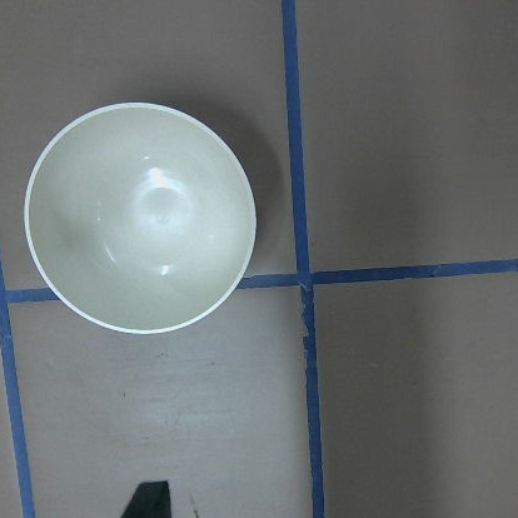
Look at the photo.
Q1. how far is the bowl located at (139, 205) off the gripper centerline, left or right?
[a] right: 13.8 cm
[b] left: 13.8 cm
A1. b

Q2. From the fingertips, how far forward (along the gripper axis) is the bowl located at (139, 205)?
[a] 29.6 cm
[b] 60.4 cm
A2. a

Q3. vertical offset, wrist-cam image, gripper line to the bowl located at (139, 205)
[a] up: 8.3 cm
[b] down: 8.3 cm
A3. a

